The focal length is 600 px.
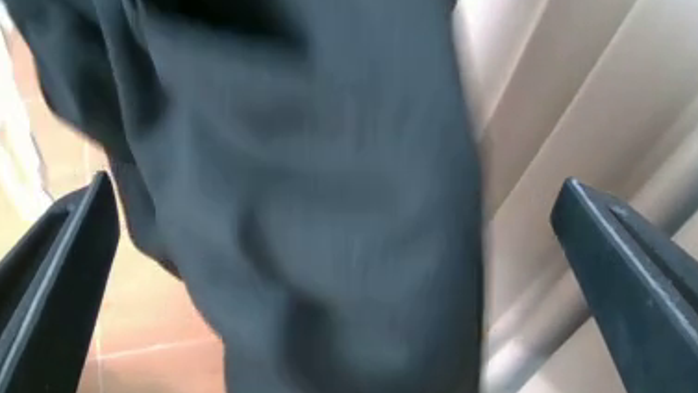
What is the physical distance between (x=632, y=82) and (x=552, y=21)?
0.628 ft

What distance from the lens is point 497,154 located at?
1.175 metres

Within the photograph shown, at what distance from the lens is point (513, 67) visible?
1086 mm

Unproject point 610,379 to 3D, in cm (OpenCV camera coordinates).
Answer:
(39.8, 28.1, 94.7)

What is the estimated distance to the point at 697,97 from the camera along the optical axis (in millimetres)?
778

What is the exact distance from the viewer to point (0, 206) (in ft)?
4.481

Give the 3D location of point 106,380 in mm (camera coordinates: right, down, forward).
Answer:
(-494, 376, 1165)

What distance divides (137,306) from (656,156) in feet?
3.374

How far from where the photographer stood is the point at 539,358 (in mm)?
1090

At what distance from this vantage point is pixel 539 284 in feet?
3.796

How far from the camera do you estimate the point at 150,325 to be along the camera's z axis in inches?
49.84

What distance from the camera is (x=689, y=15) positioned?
0.739 m

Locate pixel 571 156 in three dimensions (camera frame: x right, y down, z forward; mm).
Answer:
(339, -60, 965)

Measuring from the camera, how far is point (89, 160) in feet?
4.897
